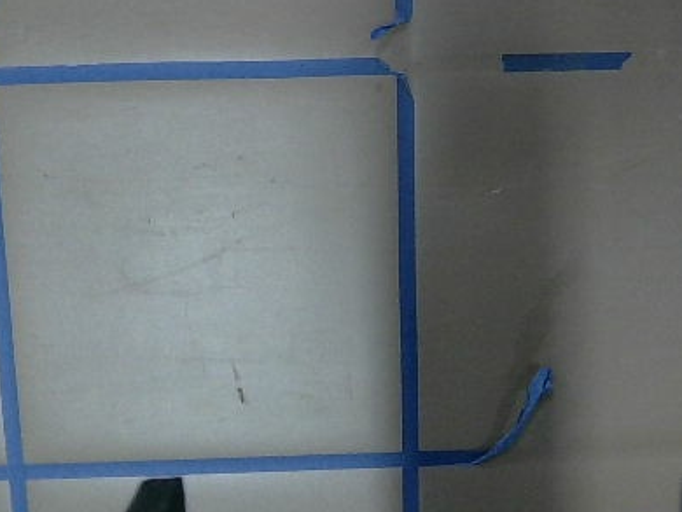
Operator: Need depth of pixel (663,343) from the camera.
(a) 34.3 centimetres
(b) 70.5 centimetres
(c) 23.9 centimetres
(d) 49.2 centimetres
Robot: (d) 49.2 centimetres
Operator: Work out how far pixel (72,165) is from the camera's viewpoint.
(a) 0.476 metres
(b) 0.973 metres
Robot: (a) 0.476 metres
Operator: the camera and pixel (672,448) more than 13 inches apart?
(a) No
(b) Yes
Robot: (b) Yes
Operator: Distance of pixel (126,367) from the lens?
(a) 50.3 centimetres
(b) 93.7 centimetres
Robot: (a) 50.3 centimetres
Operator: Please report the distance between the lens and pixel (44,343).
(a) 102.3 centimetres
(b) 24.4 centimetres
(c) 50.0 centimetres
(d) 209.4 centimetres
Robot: (c) 50.0 centimetres
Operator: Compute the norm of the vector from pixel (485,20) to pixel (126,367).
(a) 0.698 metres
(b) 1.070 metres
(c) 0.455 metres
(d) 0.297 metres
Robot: (d) 0.297 metres
